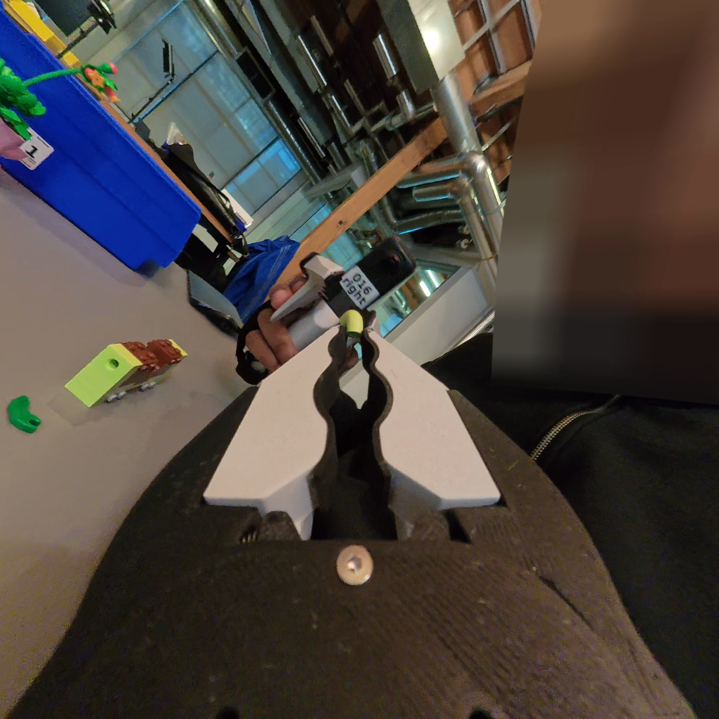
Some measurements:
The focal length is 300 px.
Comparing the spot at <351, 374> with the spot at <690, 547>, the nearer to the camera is the spot at <690, 547>.
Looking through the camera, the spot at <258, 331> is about 270 mm away.
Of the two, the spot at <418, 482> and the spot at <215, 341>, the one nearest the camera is the spot at <418, 482>.
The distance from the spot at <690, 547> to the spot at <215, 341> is 457 mm.
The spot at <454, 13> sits 2424 mm from the camera.
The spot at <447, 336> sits 3460 mm from the camera.
